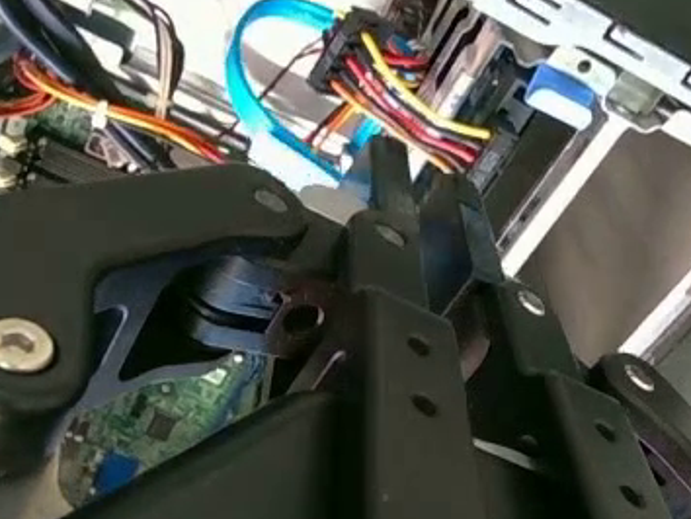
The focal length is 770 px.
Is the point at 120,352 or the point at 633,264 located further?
the point at 633,264

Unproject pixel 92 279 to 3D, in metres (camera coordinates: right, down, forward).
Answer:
(-0.027, 0.002, 0.084)

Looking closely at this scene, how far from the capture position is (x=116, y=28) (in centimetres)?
34.4

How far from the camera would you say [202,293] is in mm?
110

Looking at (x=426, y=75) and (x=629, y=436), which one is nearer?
(x=629, y=436)

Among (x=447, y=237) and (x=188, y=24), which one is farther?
(x=188, y=24)

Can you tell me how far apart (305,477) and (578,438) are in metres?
0.04

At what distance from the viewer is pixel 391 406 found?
0.08 m

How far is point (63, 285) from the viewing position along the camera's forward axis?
81 millimetres

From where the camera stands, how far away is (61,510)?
0.07 meters

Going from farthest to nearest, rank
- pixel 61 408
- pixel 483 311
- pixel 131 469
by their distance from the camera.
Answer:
pixel 131 469 → pixel 483 311 → pixel 61 408

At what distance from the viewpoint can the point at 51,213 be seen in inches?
3.53

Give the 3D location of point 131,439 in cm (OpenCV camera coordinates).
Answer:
(-12.9, 10.9, 46.9)

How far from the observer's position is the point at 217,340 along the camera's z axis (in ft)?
0.38

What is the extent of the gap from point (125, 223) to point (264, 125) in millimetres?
96

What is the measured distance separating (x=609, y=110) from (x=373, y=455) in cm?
14.7

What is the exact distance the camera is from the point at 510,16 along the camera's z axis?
6.71 inches

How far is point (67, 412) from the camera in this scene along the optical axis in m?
0.07

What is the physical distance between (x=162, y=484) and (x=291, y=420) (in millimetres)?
18

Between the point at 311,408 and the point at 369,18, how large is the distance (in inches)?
5.24

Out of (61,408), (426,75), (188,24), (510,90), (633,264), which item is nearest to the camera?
(61,408)

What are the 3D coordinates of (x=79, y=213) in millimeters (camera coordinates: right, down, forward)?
(-32, -5, 92)

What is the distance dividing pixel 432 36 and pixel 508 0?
114 mm
